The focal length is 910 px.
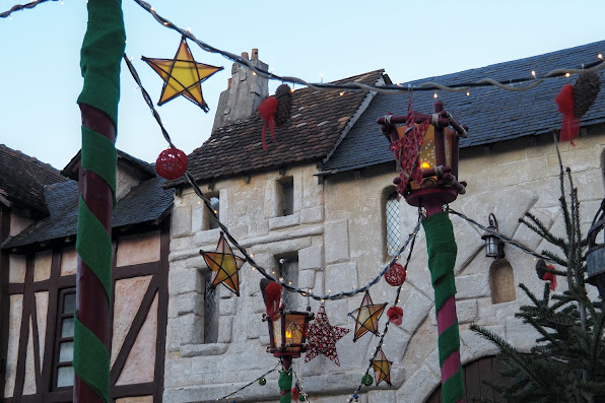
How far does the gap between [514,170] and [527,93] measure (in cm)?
156

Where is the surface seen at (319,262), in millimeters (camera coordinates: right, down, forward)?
(205, 745, 11160)

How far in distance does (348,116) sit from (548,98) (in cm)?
276

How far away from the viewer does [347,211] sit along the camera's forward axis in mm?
11244

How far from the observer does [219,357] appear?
37.5 feet

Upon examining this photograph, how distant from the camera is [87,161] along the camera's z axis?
169 inches

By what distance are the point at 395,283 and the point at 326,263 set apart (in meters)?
1.78

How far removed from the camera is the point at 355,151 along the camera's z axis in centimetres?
1165

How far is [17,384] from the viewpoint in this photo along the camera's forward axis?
12.9 meters

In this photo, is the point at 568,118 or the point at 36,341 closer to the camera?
the point at 568,118

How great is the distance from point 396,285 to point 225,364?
2.83 m

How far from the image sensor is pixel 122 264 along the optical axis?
1256cm

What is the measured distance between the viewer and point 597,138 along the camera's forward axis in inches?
391

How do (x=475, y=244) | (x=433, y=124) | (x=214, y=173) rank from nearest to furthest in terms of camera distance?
(x=433, y=124) → (x=475, y=244) → (x=214, y=173)

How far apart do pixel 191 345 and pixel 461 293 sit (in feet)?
11.9

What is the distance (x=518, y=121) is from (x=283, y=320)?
3.61 meters

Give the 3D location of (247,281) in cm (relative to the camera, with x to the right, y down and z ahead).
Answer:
(-70, 102, 1159)

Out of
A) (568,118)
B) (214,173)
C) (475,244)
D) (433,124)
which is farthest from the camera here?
(214,173)

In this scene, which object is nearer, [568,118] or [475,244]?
[568,118]

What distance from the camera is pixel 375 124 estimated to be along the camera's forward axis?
12.4m

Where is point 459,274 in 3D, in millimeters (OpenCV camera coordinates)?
(1748, 815, 10179)

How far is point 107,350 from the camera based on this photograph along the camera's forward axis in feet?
13.7

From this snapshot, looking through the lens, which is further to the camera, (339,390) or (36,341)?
(36,341)
